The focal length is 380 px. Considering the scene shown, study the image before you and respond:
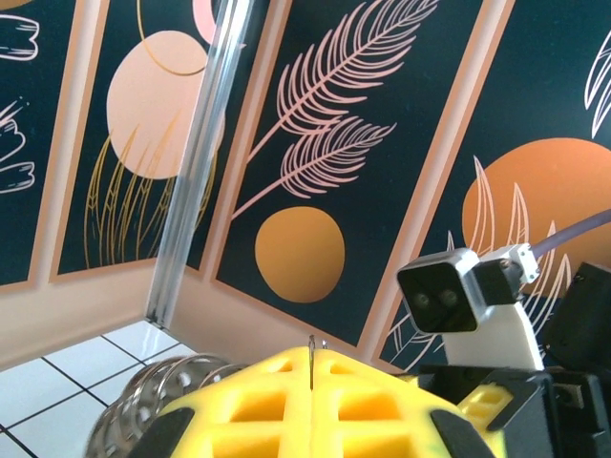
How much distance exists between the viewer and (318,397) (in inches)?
2.68

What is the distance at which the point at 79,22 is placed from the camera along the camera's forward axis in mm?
472

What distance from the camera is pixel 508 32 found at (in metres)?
0.54

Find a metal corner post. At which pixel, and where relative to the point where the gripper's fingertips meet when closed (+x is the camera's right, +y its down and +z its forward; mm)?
[196, 162], offset (-210, -167, 639)

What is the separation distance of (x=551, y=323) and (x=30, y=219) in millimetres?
597

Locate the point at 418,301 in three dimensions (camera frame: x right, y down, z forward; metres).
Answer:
(0.068, 0.041, 0.222)

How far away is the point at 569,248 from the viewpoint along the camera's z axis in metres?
0.53

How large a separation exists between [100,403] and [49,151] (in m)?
0.35

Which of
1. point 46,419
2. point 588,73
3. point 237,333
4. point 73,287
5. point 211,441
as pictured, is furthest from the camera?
point 237,333

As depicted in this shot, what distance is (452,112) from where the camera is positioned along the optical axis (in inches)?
22.62

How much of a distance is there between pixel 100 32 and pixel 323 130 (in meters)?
0.35

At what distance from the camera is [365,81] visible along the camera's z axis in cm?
62.1

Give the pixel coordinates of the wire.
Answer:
(312, 352)

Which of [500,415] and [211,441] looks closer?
[211,441]

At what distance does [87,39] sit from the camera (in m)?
0.49

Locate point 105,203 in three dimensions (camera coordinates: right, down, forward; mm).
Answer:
(-320, -44, 606)

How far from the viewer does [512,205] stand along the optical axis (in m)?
0.56

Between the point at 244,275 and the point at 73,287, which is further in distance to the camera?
the point at 244,275

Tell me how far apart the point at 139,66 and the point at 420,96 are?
0.43 metres
